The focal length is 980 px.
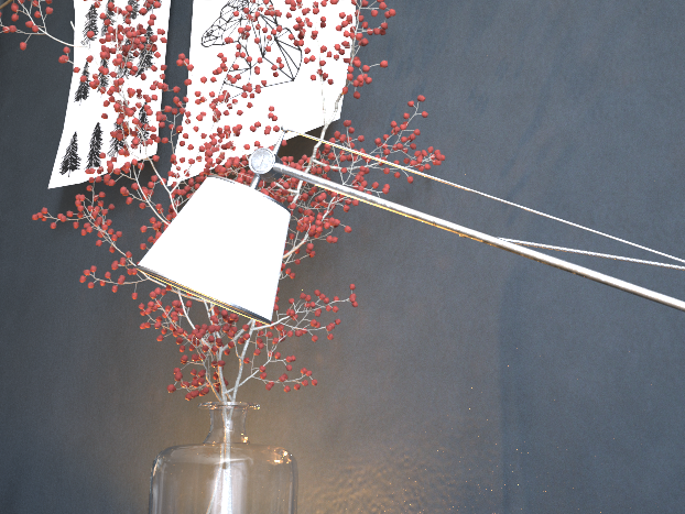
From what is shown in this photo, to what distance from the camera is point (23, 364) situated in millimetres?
2314

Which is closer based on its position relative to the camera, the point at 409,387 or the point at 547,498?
the point at 547,498

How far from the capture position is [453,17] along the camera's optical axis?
4.67ft

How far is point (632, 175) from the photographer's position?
1138 mm

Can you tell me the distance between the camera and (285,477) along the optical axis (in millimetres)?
1190

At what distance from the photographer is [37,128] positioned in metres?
2.51

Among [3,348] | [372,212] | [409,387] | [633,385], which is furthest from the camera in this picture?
[3,348]

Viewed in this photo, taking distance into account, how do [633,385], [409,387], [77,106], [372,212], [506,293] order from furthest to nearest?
[77,106] → [372,212] → [409,387] → [506,293] → [633,385]

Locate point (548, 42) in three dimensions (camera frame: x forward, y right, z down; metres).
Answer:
(1.27, 0.27, -0.29)

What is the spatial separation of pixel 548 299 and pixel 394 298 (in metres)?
0.28

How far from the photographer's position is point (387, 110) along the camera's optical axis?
1.50 m

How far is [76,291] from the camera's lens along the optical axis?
2.18 metres

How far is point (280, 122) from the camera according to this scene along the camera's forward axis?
1.50 m

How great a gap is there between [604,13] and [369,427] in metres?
0.65

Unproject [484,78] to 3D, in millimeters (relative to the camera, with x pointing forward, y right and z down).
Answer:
(1353, 199, -251)

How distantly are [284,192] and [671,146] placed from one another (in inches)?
18.1

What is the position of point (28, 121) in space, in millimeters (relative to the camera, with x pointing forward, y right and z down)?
(2573, -812, -352)

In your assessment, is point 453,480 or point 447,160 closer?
point 453,480

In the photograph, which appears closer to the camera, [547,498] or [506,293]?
[547,498]

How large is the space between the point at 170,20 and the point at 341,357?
0.97 metres

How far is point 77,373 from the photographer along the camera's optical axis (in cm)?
211

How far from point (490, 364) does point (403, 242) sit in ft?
0.82

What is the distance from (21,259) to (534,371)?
1.61 m
